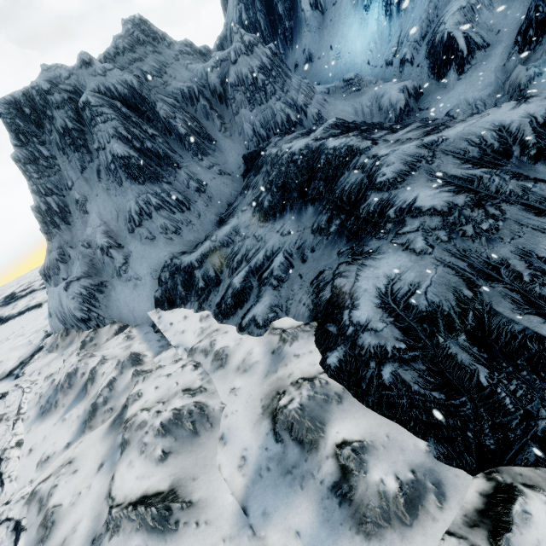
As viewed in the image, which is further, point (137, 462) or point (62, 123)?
point (62, 123)

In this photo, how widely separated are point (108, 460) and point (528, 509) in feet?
26.5

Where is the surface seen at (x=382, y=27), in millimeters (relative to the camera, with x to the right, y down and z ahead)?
(7203, -16116, 17938)

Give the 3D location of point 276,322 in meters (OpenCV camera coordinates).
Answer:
(0.11, 1.42, 7.89)

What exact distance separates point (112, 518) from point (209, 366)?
143 inches

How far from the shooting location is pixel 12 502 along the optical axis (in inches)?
277

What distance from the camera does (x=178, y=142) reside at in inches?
602

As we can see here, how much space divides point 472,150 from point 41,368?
706 inches

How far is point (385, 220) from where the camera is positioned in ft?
21.9

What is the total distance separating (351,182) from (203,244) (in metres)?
7.09

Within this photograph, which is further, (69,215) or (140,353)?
(69,215)

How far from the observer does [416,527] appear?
393cm

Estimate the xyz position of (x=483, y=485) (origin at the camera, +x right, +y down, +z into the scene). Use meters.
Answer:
(3.08, 3.11, 4.00)

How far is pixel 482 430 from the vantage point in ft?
14.0

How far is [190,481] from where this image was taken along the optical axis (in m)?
5.59

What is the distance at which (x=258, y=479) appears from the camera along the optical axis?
17.1 ft

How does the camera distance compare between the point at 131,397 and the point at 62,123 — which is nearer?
the point at 131,397

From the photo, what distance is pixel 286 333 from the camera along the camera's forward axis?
23.4 feet

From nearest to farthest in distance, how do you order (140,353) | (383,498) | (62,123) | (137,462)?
(383,498) → (137,462) → (140,353) → (62,123)

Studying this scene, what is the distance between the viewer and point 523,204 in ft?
17.8

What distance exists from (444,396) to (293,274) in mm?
4983

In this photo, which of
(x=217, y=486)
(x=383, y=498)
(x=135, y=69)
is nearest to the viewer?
(x=383, y=498)

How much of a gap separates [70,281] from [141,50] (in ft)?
50.2
